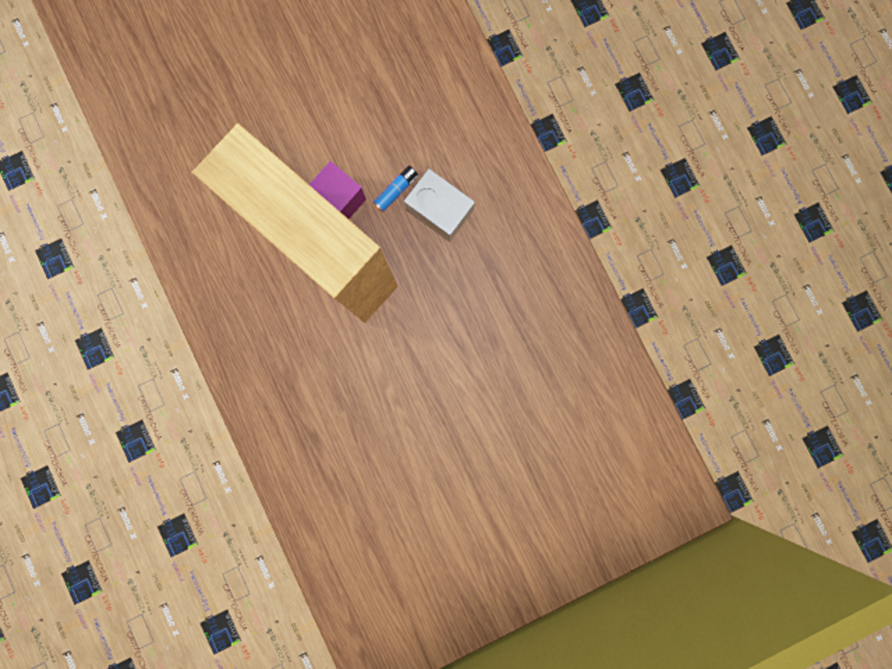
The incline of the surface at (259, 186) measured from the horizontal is 0°.
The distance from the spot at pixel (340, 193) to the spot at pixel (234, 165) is 19 cm.
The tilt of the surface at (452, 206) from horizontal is 0°.
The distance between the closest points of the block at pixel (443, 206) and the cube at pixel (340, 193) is 5 cm.
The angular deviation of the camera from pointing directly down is 5°.
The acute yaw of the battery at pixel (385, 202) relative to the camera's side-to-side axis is 47°.
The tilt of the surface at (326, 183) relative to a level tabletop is 0°.
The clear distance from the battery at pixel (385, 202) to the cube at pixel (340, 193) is 1 cm.
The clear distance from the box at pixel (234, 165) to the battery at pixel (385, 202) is 6 cm.
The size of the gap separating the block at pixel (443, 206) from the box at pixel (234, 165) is 8 cm.
